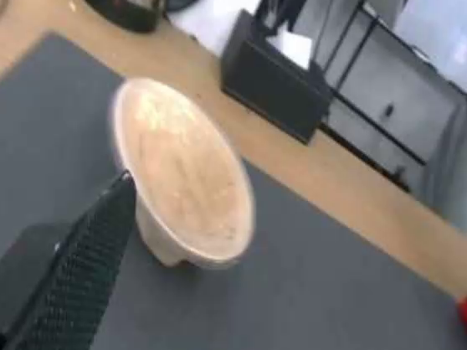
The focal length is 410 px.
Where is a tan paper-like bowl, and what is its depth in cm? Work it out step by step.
Position in the image: (193, 184)
Endpoints: (155, 81), (214, 268)
Span in pixels = √((214 − 155)² + (268 − 81)²) = 196 px
True span ≈ 20.3 cm
Distance = focal length × true span / span in pixels = 410 × 20.3 / 196 = 42.5 cm
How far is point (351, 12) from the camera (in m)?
2.79
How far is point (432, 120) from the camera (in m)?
3.04
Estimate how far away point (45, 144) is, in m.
0.41
